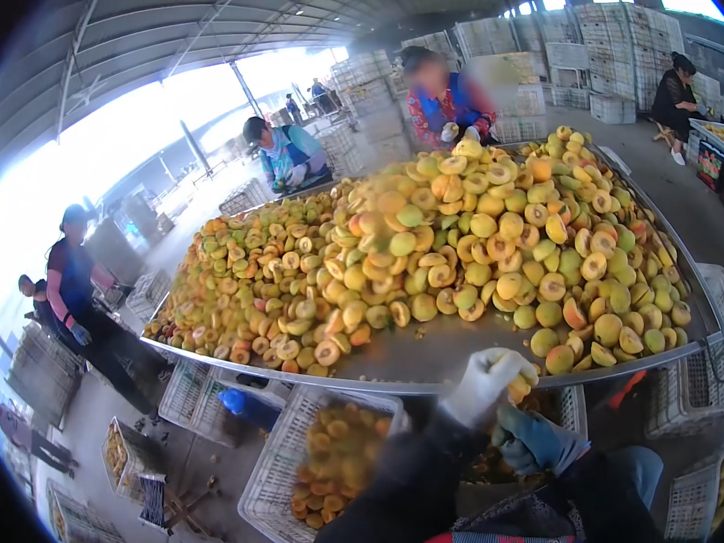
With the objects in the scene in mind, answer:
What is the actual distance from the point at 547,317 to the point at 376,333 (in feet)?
1.35

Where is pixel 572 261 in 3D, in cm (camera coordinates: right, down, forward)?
(44.4, -2.0, 46.2)

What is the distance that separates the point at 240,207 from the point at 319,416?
1.96 metres

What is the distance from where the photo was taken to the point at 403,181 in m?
0.65

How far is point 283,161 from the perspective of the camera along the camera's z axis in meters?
1.63

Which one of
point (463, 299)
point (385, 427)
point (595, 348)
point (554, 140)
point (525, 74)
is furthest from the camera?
point (525, 74)

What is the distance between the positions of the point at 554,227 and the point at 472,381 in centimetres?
35.9

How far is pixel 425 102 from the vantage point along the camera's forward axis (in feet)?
4.10

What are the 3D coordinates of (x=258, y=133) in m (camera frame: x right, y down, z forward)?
(-0.624, -0.804, 1.412)

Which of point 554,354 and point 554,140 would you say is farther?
point 554,140

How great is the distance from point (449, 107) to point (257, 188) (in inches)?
68.67

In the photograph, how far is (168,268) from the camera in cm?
215.8

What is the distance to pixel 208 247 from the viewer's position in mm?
994

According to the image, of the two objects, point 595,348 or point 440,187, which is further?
point 440,187

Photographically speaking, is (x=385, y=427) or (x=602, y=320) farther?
(x=385, y=427)

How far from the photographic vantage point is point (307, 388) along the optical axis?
0.83m

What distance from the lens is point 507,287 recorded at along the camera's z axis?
0.53 m

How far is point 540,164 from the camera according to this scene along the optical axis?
55.9 cm

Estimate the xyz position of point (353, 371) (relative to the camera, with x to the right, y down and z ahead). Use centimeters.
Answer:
(-2.2, 23.5, 62.0)

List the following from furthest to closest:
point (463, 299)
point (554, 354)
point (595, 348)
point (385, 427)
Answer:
point (385, 427)
point (463, 299)
point (554, 354)
point (595, 348)

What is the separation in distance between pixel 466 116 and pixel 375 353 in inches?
49.73

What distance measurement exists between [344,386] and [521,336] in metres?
0.39

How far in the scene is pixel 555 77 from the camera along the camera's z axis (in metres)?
2.37
